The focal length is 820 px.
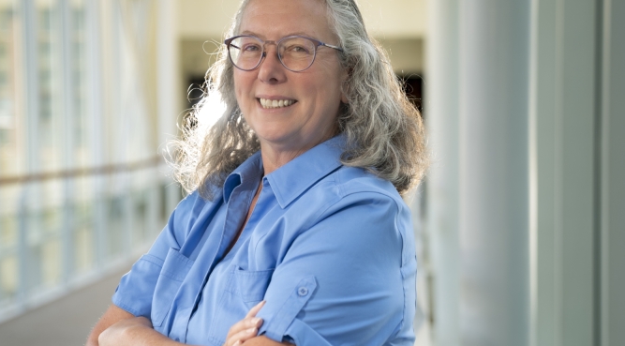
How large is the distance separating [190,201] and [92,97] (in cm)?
976

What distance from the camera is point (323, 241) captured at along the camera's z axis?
154cm

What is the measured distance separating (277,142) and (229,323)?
43 cm

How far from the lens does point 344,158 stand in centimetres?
175

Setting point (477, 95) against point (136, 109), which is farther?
point (136, 109)

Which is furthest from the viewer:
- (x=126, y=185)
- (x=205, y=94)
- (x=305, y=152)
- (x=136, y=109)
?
(x=136, y=109)

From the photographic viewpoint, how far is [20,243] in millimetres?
7348

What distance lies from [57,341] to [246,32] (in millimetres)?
5038

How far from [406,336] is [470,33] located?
164 centimetres

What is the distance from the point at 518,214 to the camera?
299 centimetres

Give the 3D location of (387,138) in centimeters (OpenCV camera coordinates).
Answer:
(16, -8, 179)

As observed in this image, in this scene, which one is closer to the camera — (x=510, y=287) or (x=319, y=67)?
(x=319, y=67)

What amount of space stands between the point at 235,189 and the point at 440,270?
12.9 ft

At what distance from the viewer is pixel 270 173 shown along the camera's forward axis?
176 cm

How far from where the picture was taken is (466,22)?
3.07 m

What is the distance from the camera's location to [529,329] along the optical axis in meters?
2.98

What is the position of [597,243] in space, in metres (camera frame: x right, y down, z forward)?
(1.04, 0.26, 2.96)

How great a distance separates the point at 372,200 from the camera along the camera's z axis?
1.58 metres

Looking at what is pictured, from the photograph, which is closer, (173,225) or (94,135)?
(173,225)

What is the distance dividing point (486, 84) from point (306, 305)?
174cm

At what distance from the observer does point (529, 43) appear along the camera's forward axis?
296cm

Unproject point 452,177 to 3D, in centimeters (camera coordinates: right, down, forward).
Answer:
(99, 3, 575)

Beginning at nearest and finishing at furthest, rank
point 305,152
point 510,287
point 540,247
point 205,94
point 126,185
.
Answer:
point 305,152, point 205,94, point 510,287, point 540,247, point 126,185
